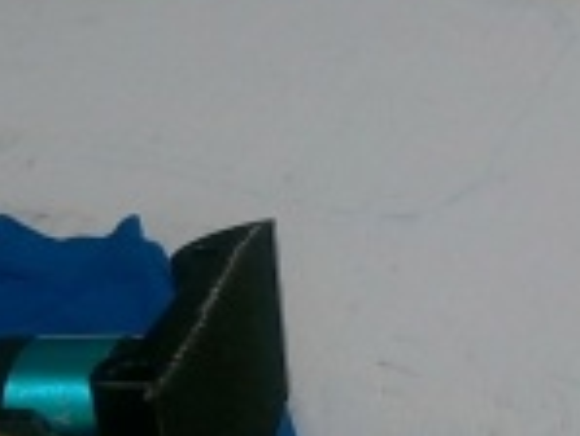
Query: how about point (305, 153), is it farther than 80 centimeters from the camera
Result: no
